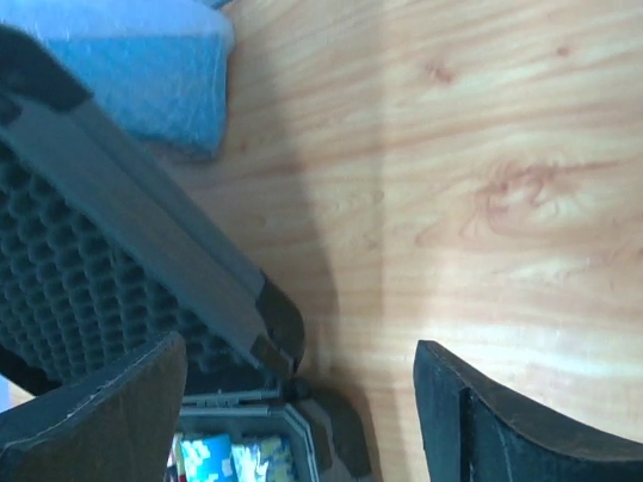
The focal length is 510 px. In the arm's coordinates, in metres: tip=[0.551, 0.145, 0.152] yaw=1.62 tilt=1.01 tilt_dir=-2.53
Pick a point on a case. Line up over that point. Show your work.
Case: pixel (19, 229)
Going straight down, the gripper lands at: (483, 303)
Gap right in the picture ≈ -0.191 m
Gap up in the picture ≈ 0.038 m
Picture right, in the arm's axes = (cos(yaw), sin(yaw)) = (cos(1.62), sin(1.62)) = (-0.049, 0.999)
Picture up, in the arm's axes = (-sin(yaw), cos(yaw)) = (-0.999, -0.049)
Move = gap right · picture right + gap up · picture up = -0.191 · (-0.049, 0.999) + 0.038 · (-0.999, -0.049) = (-0.029, -0.193) m
New position = tip + move = (0.551, 0.145) + (-0.029, -0.193) = (0.522, -0.048) m
Length of the move = √((-0.029)² + (-0.193)²) = 0.195 m
Already lined up (within 0.02 m)? 0.195 ≥ 0.02, so no
